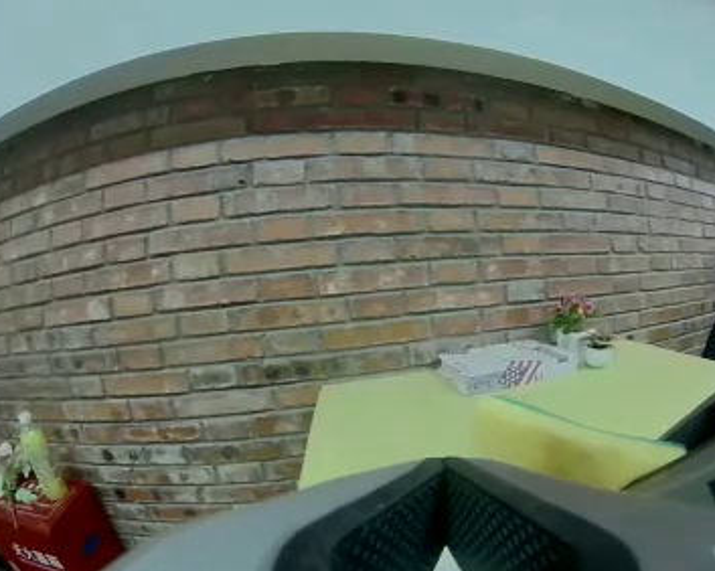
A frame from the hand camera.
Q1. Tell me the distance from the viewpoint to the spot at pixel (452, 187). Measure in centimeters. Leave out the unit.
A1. 64.4

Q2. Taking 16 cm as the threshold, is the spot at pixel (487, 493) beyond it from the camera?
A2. Nope

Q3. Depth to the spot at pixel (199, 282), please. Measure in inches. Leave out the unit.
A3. 24.9

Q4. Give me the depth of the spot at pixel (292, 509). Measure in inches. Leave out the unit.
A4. 2.7

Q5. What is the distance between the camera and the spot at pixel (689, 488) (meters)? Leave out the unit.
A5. 0.066

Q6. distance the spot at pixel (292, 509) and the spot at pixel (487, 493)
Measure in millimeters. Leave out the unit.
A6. 52

